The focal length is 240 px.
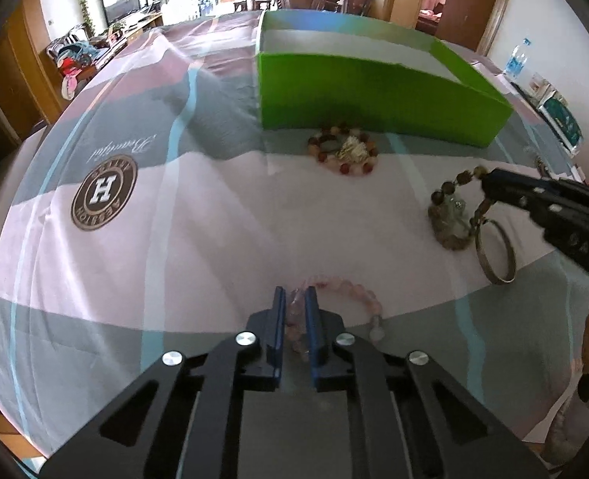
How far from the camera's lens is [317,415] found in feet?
0.34

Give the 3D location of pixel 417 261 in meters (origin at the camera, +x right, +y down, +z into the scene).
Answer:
(0.084, 0.016, 0.148)

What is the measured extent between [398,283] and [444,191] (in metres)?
0.08

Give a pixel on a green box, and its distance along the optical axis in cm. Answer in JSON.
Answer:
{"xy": [371, 91], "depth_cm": 15.8}

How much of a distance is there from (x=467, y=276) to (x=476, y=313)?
3.0 cm

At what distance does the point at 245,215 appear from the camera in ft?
0.51

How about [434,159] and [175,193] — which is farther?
[434,159]

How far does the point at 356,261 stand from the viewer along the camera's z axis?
0.478ft

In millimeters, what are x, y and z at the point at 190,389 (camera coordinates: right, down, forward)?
(-33, 48, 60)

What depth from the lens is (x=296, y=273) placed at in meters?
0.14

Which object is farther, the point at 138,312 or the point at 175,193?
the point at 175,193

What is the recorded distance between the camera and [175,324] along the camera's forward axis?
0.12m

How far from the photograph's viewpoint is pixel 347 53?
0.873 ft

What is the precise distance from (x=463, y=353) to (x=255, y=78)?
1.098 feet

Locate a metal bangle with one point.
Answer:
(495, 250)

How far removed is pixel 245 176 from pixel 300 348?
0.12 metres

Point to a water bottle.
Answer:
(518, 58)

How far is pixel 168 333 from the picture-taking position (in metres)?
0.12

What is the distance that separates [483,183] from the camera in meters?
0.13

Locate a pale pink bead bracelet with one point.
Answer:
[365,296]
